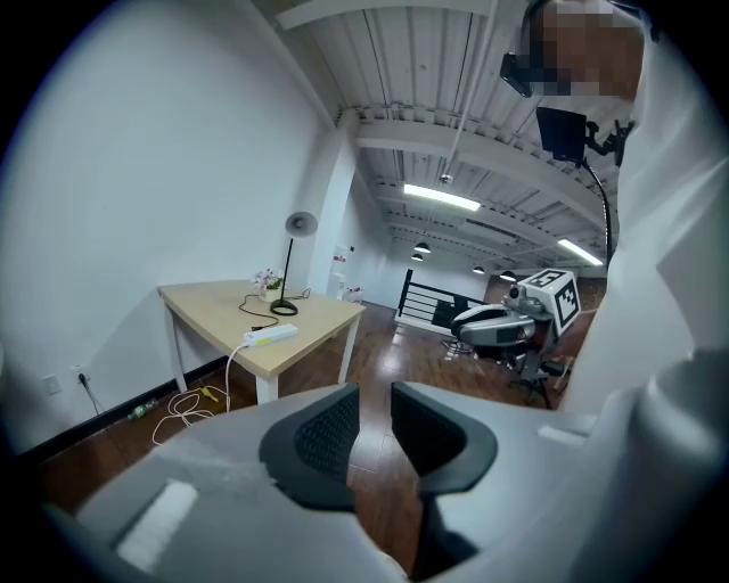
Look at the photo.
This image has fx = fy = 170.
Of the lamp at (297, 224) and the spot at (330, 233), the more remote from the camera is the spot at (330, 233).
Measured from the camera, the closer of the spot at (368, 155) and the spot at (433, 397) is the spot at (433, 397).
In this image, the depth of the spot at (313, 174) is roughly 1.52 m.
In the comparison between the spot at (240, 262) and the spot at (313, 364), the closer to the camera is the spot at (240, 262).
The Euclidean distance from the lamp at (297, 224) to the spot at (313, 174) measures 1.24 m.
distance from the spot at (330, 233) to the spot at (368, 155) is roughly 1.84 m
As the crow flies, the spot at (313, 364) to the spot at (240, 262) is 1.19 m.
